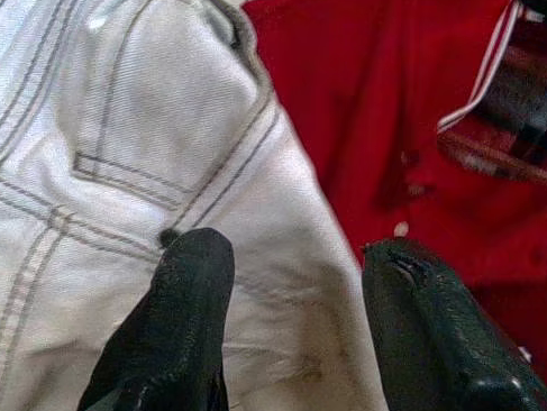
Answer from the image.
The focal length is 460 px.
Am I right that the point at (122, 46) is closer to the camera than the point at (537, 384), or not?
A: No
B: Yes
A
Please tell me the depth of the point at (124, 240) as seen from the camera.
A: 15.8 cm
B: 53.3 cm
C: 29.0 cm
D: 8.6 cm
A
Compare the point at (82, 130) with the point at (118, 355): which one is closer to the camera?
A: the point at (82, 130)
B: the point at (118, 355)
B
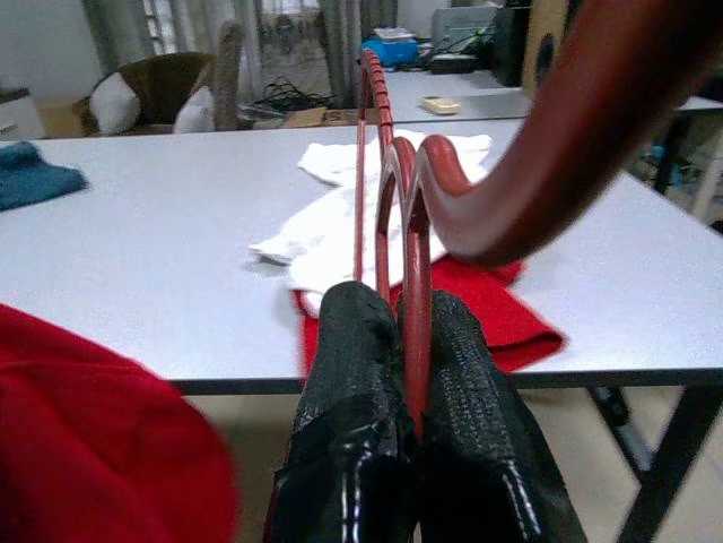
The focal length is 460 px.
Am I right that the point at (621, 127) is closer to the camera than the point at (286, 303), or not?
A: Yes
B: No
A
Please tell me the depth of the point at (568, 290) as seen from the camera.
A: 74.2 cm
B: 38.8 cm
B
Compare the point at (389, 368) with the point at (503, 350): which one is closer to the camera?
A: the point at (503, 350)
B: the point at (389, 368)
B
